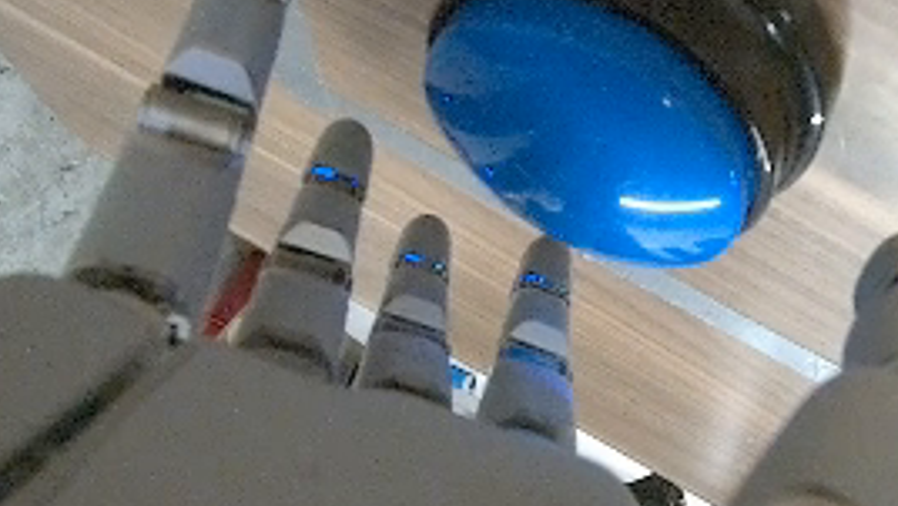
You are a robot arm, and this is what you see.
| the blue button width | 6.7 cm |
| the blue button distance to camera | 13.7 cm |
